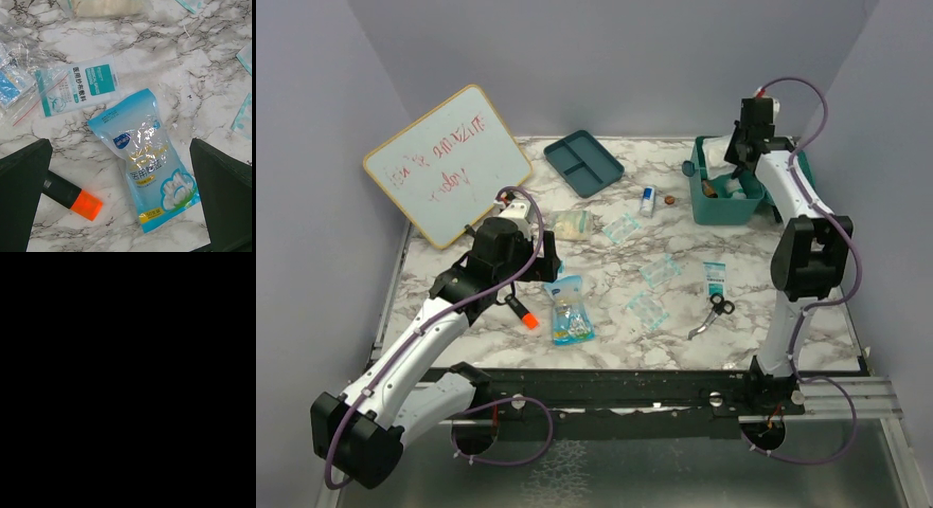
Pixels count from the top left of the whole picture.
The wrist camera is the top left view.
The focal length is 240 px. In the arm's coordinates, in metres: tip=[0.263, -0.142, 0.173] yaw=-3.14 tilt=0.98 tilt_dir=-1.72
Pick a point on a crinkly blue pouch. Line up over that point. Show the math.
Crinkly blue pouch: at (147, 166)
Going straight down, the gripper lands at: (100, 140)
Error right in the picture ≈ 0.057 m
Error up in the picture ≈ -0.032 m
Picture right, in the arm's axes = (cos(yaw), sin(yaw)) = (cos(-3.14), sin(-3.14)) = (-1.000, -0.002)
Picture up, in the arm's axes = (-sin(yaw), cos(yaw)) = (0.002, -1.000)
Move = error right × picture right + error up × picture up = 0.057 × (-1.000, -0.002) + (-0.032) × (0.002, -1.000) = (-0.057, 0.032) m
Goal = tip + move = (0.263, -0.142) + (-0.057, 0.032) = (0.206, -0.110) m
Length of the move = √((-0.057)² + 0.032²) = 0.065 m
Lined up already (within 0.02 m)? 0.065 ≥ 0.02, so no
